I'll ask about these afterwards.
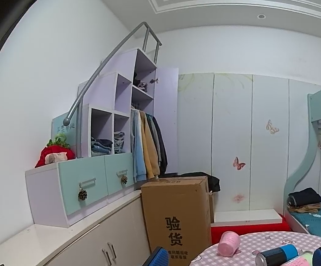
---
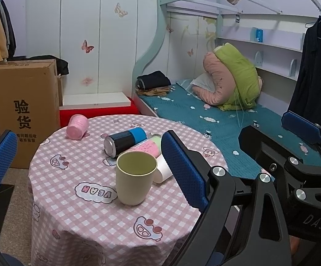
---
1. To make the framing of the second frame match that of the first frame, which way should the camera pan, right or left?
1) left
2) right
1
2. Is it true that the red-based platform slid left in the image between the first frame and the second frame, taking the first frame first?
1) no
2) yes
2
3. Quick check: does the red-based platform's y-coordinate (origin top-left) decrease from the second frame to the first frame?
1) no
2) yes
1
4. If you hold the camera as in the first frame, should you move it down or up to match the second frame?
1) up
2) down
2
